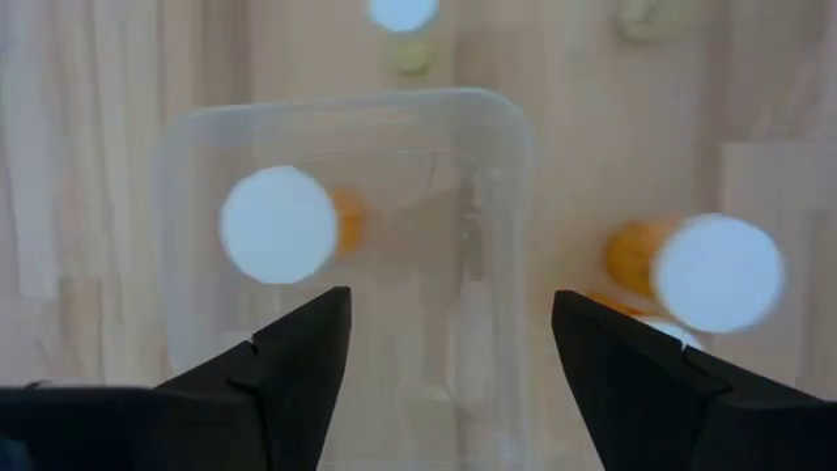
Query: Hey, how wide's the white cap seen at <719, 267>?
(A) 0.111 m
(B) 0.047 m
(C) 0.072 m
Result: B
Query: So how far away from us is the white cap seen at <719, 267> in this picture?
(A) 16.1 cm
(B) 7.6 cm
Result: A
